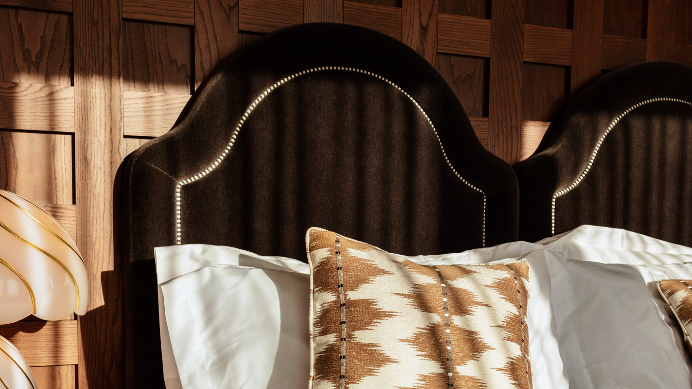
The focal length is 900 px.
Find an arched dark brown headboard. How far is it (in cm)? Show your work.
Position in the image: (307, 168)
Opposite edges: (129, 250), (459, 106)
Size in the image = sqrt((459 - 129)^2 + (250 - 106)^2) = 360 px
True size ≈ 81.8 cm
Distance = focal length * true size / size in the image = 900 * 81.8 / 360 = 204.5 cm
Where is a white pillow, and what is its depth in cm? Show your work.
Position in the image: (270, 342)
Opposite edges: (162, 349), (556, 331)
Size in the image = sqrt((556 - 162)^2 + (349 - 331)^2) = 394 px
True size ≈ 75.5 cm
Distance = focal length * true size / size in the image = 900 * 75.5 / 394 = 172.5 cm
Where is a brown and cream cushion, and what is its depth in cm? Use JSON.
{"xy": [417, 360], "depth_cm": 155.9}
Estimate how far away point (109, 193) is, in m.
1.96
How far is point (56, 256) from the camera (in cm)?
165.3
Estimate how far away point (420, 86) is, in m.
2.15
